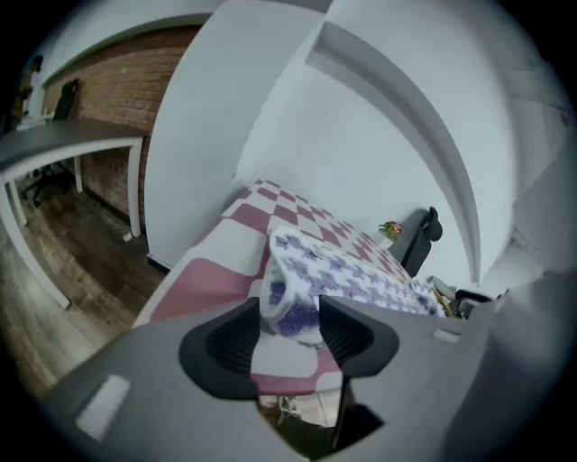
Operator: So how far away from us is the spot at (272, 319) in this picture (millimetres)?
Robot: ~101 millimetres
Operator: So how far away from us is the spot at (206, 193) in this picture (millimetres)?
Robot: ~458 millimetres
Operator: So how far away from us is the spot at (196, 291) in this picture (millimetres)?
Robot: ~95 millimetres
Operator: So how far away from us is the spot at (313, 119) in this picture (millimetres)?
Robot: ~492 millimetres
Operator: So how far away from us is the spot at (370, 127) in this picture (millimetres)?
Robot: ~497 millimetres
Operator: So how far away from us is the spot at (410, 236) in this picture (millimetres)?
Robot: ~804 millimetres
